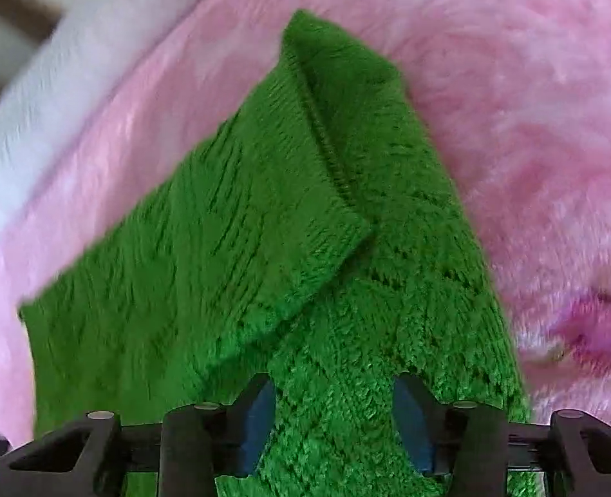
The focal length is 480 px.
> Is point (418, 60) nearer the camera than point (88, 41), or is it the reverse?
Checking point (418, 60) against point (88, 41), the one with less depth is point (418, 60).
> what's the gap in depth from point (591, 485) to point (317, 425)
How much farther point (317, 425) is than point (591, 485) from the camera: 4.5 in.
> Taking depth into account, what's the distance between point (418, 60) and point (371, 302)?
The distance from point (418, 60) to point (371, 302) is 5.4 in.
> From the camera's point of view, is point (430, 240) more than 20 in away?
No
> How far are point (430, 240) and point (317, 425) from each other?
distance from point (430, 240) to point (317, 425) is roughly 3.3 in
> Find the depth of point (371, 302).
In camera coordinates, point (371, 302) has a depth of 7.4 in.
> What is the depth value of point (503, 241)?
Along the camera's viewing axis, point (503, 241) is 6.6 in out.
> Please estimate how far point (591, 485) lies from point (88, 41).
The distance of point (591, 485) from point (88, 41) is about 31.4 in.
